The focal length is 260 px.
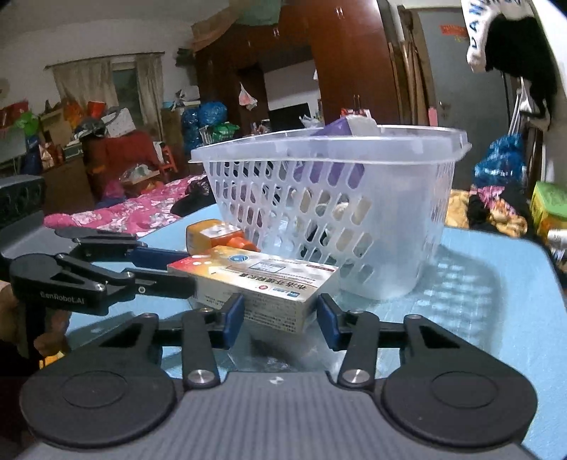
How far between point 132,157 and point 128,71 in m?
1.464

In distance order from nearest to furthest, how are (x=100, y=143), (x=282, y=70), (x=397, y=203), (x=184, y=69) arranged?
(x=397, y=203)
(x=100, y=143)
(x=282, y=70)
(x=184, y=69)

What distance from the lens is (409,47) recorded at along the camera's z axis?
191.1 centimetres

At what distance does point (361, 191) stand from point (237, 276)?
10.2cm

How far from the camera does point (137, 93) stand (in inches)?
115.40

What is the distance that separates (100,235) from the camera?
0.207 metres

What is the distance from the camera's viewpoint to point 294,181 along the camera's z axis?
21.1cm

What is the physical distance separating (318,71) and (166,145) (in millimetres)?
2286

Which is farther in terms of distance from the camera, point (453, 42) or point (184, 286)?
point (453, 42)

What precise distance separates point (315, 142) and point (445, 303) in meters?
0.163

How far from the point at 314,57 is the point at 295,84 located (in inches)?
29.69

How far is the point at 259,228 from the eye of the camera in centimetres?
25.7

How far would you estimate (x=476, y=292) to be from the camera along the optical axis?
182mm

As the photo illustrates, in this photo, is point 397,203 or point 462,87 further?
point 462,87

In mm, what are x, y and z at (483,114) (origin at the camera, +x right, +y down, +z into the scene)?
(1851, -1116, 1697)

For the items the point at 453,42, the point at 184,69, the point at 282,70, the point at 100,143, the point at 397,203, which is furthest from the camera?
the point at 184,69

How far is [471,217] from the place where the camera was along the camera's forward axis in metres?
0.850

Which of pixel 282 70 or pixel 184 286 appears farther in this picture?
pixel 282 70

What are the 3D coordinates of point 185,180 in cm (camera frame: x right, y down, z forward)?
(-85.4, -49.8, 221.9)

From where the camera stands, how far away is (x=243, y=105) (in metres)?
3.026

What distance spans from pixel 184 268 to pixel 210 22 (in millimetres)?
3953

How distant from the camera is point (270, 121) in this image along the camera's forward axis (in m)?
3.121

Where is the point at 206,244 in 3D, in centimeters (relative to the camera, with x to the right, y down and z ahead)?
(-6.9, 0.8, 23.8)
